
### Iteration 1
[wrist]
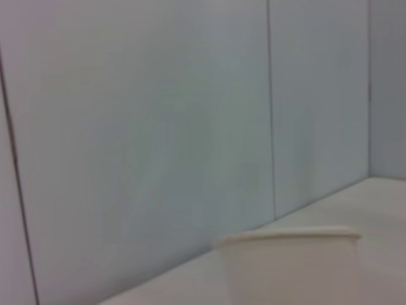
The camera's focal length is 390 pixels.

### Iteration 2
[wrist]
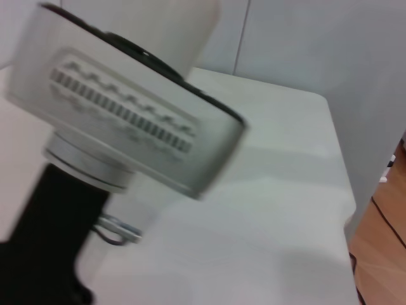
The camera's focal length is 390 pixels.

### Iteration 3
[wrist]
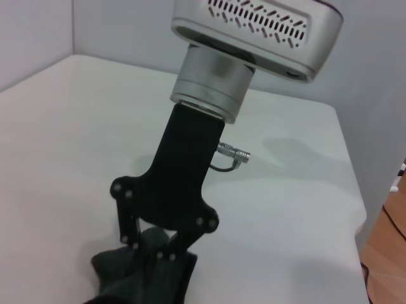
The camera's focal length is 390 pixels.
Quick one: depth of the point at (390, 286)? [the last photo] 154.5 cm
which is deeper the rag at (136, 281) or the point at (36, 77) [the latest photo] the point at (36, 77)
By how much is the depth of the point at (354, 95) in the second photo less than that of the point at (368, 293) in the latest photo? 66.7 cm
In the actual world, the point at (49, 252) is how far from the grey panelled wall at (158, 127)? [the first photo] 19.0 cm
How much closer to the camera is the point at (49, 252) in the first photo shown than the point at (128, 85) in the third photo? 36.8 cm
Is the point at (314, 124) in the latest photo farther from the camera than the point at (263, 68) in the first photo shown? yes
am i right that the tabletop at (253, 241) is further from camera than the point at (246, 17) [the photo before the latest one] no
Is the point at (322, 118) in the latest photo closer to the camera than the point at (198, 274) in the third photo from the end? no
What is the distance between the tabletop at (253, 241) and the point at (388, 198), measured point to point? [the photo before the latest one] 189.7 cm
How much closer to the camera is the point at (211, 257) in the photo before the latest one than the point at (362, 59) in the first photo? 43.3 cm
